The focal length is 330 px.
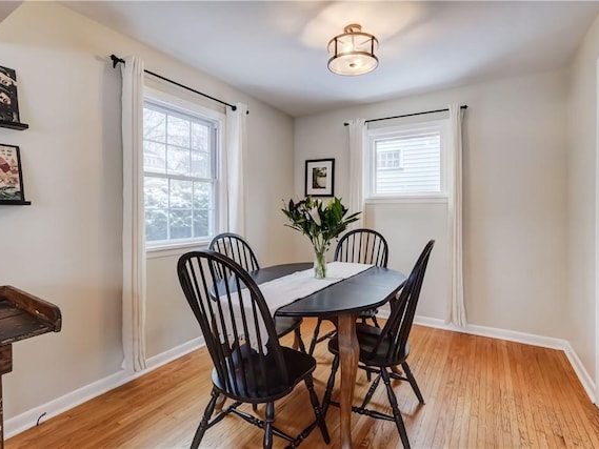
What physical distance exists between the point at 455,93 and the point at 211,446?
3.47m

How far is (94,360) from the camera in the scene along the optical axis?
7.21 ft

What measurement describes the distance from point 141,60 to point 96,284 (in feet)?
5.16

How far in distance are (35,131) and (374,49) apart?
2.25 metres

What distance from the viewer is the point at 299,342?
2333 millimetres

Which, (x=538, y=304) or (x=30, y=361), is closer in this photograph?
(x=30, y=361)

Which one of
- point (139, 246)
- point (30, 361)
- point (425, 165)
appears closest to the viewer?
point (30, 361)

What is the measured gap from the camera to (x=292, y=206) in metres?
1.99

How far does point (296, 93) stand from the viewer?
340 centimetres

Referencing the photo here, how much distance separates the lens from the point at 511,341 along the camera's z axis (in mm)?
2968

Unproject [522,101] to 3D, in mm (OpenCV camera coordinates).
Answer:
(1999, -1102, 2904)

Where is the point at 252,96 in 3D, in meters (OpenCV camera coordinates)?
(-0.50, -1.36, 3.51)

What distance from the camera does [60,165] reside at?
2.01 metres

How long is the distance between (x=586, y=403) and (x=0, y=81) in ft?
12.4

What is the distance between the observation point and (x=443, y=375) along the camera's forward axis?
7.74 ft

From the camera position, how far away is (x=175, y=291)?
9.09 ft

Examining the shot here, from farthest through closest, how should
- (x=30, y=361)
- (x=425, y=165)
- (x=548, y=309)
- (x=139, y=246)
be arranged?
(x=425, y=165) → (x=548, y=309) → (x=139, y=246) → (x=30, y=361)

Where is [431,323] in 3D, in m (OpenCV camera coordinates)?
(1.36, 1.02, 3.37)

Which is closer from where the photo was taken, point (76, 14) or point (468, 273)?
point (76, 14)

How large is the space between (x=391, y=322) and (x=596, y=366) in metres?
1.43

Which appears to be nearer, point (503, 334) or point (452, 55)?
point (452, 55)

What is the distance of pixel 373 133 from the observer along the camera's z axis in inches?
145

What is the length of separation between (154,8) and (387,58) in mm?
1682
